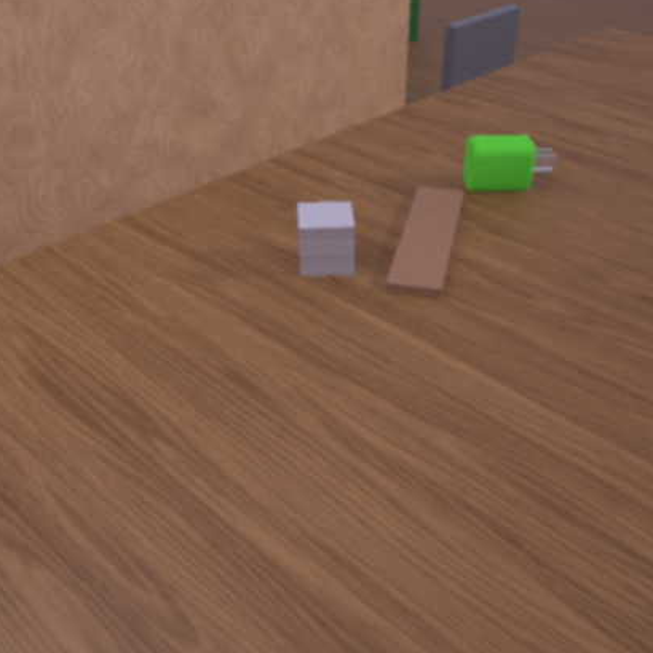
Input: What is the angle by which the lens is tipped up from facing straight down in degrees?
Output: 55°.
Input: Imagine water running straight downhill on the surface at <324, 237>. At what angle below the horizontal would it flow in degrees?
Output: 90°.
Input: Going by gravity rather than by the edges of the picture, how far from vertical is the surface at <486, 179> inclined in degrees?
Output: 2°.
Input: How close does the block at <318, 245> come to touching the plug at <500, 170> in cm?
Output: 12.4 centimetres.
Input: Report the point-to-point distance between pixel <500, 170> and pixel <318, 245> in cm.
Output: 17.8 centimetres.
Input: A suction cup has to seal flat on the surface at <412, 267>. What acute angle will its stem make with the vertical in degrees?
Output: 0°.
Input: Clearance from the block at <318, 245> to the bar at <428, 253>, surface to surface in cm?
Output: 2.3 centimetres.
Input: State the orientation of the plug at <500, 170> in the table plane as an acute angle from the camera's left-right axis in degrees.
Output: 2°.
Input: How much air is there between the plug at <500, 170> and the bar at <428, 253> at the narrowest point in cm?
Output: 0.9 centimetres.
